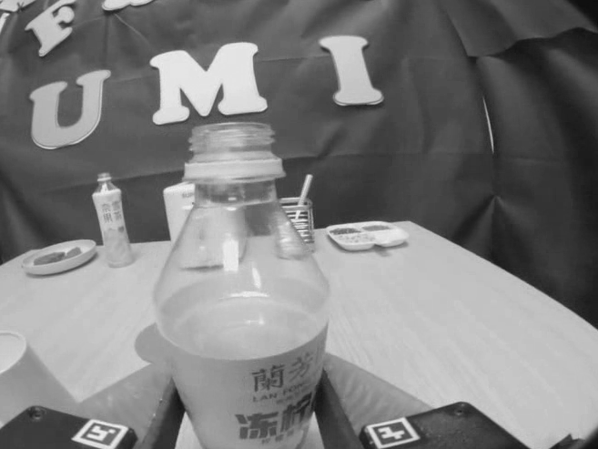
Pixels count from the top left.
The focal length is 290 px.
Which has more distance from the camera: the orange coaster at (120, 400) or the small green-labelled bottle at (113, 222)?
small green-labelled bottle
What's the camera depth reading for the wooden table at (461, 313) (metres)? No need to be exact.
0.31
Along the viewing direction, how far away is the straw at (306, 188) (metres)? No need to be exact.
0.64
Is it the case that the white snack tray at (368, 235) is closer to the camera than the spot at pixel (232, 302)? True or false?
false
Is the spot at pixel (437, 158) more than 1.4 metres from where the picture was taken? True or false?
false
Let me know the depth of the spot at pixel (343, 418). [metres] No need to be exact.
0.08
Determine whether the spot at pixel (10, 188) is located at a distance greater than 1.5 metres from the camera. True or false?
false
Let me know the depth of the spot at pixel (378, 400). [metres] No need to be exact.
0.09
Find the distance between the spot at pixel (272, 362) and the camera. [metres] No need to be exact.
0.08
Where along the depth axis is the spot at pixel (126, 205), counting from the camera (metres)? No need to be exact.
0.74
